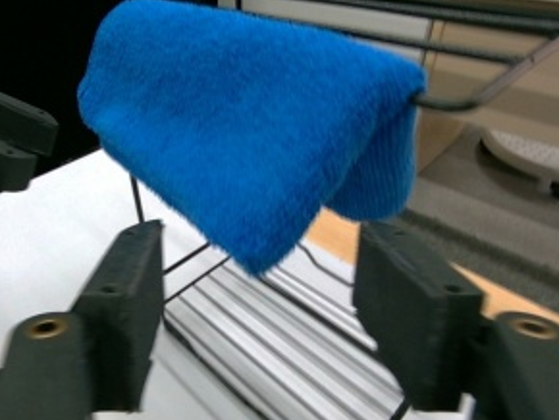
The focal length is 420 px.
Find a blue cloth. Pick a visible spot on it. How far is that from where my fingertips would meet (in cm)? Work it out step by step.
Where the fingertips would meet: at (255, 247), depth ~ 11.2 cm
Blue cloth: at (249, 112), depth ~ 14.3 cm
Forward = object depth - fingertip depth = 14.3 - 11.2 = 3.1 cm
Right of the fingertips ~ 0.0 cm
Down from the fingertips ~ -4.4 cm
Straight-line distance = sqrt(forward**2 + right**2 + down**2) = sqrt(3.1**2 + 0.0**2 + (-4.4)**2) = 5.4 cm
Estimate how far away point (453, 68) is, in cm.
126.8
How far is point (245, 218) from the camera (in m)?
0.130
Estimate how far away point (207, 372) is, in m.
0.351
